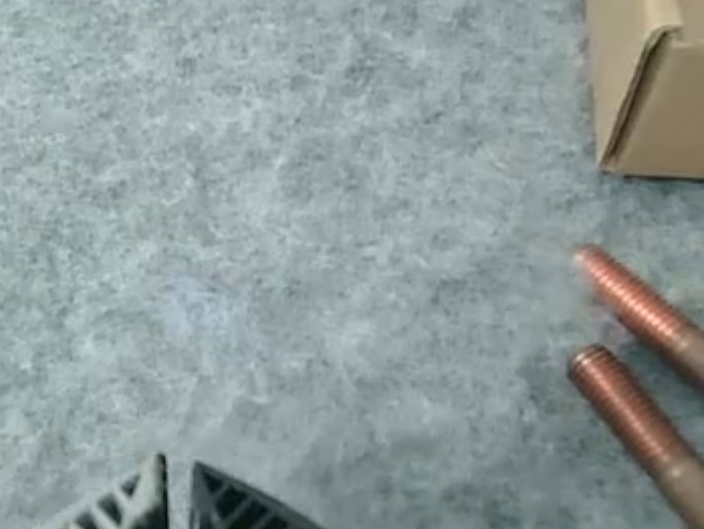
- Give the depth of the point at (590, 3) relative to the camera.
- 20.1cm.
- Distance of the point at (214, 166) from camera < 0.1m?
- No.
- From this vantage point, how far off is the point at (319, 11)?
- 20.7cm.
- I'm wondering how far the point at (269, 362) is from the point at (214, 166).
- 4.6cm.
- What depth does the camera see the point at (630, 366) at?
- 16.8cm.
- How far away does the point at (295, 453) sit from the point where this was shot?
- 16.2cm.
